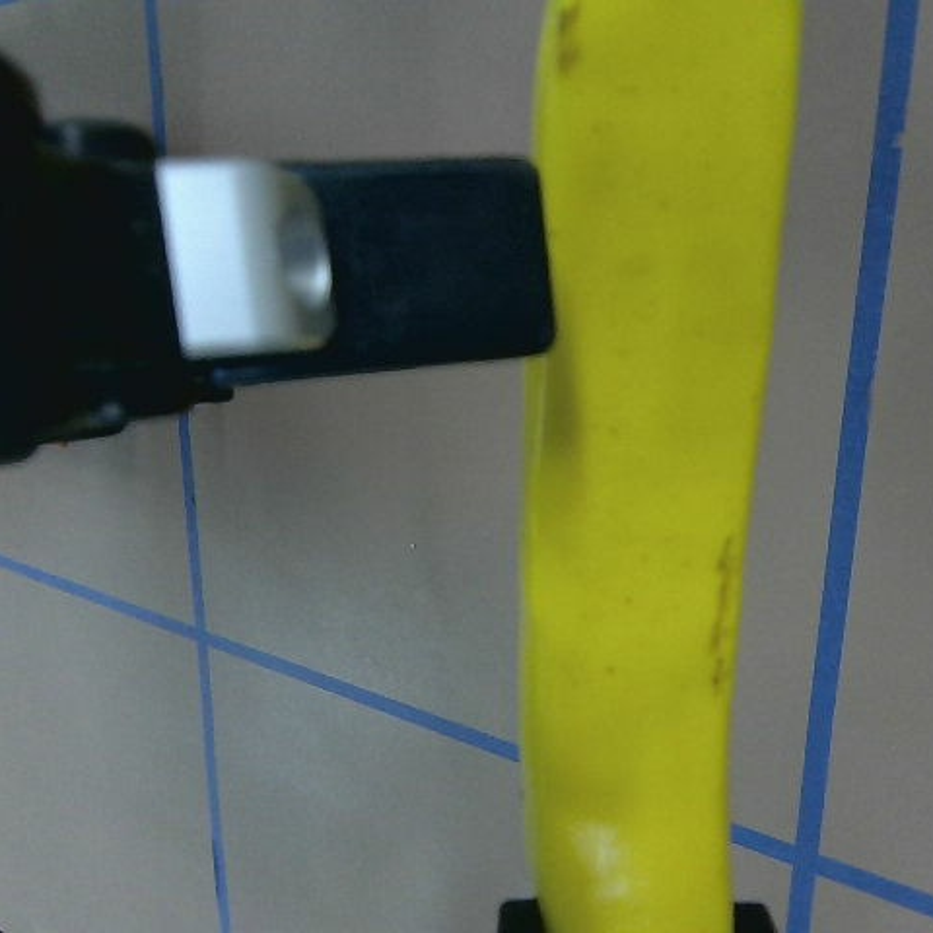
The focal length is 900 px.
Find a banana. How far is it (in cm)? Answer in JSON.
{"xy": [665, 96], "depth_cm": 10.3}
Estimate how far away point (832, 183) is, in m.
0.323
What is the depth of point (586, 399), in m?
0.111
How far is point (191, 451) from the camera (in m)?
0.548
